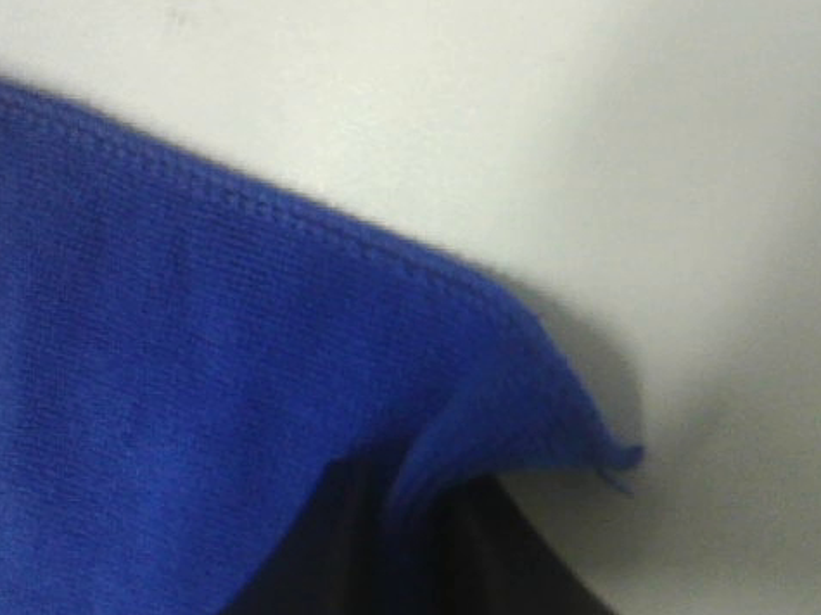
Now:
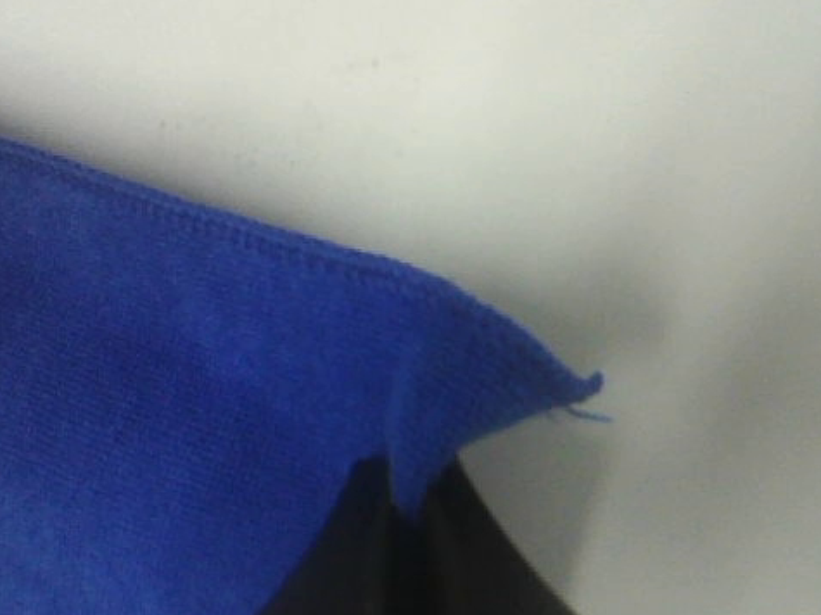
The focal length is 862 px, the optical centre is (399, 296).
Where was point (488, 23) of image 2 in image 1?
out of view
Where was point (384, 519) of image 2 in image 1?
on the gripper
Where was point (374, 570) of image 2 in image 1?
on the gripper
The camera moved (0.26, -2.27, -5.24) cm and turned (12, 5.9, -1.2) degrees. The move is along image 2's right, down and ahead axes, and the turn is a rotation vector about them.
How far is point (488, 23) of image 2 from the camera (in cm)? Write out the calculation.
In image 1: out of view, so can't triangulate
Depth ≈ 17.6 cm
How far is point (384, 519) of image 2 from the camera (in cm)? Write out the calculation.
In image 1: it moves with the camera, so can't triangulate
Depth ≈ 9.8 cm
